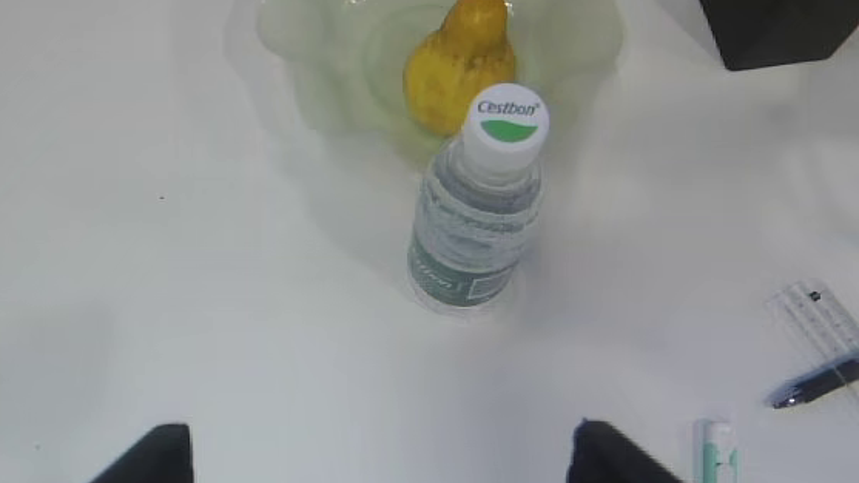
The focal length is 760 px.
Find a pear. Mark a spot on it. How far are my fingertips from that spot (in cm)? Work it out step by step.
Where the fingertips would meet: at (380, 477), depth ≈ 12.0 cm
Pear: at (460, 54), depth ≈ 43.1 cm
Ahead = object depth - fingertip depth = 43.1 - 12.0 = 31.1 cm
Right of the fingertips ≈ 5.1 cm
Down from the fingertips ≈ -15.8 cm
Total distance = √(ahead² + right² + down²) = √(31.1² + 5.1² + (-15.8)²) = 35.3 cm
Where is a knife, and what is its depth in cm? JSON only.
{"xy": [713, 465], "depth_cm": 41.0}
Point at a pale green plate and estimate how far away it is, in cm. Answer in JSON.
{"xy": [318, 25], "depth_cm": 49.4}
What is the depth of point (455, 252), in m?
0.36
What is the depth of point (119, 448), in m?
0.42
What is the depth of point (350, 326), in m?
0.45
